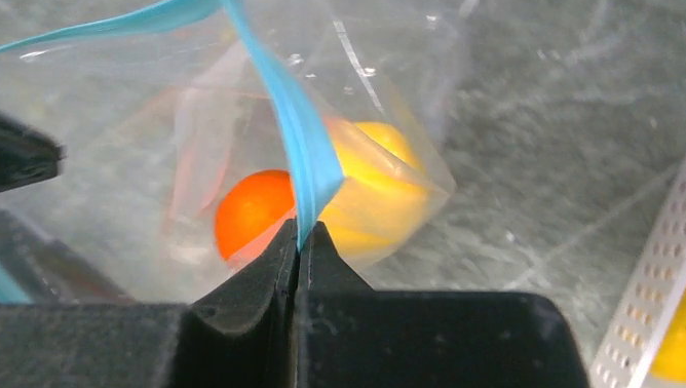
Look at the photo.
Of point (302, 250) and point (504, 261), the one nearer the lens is point (302, 250).
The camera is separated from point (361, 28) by 0.383 metres.
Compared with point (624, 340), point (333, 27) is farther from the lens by 0.097 metres.
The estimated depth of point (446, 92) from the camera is 0.365 metres.
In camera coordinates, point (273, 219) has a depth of 0.276 metres.
